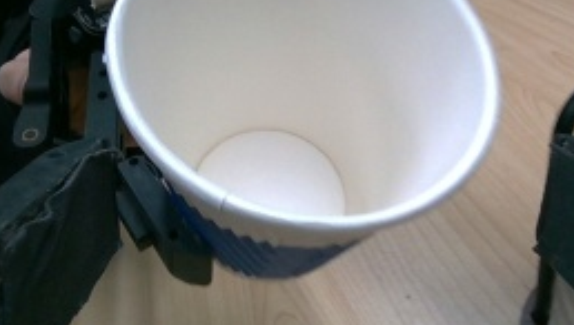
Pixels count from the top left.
Measured from the camera, the point at (410, 245) is 28.6 centimetres away.
The direct distance between the cup near (294, 81) and the point at (403, 279) works out to 16.8 centimetres.
In this photo, of the cup near (294, 81) and the point at (377, 261), the one closer to the camera is the cup near (294, 81).
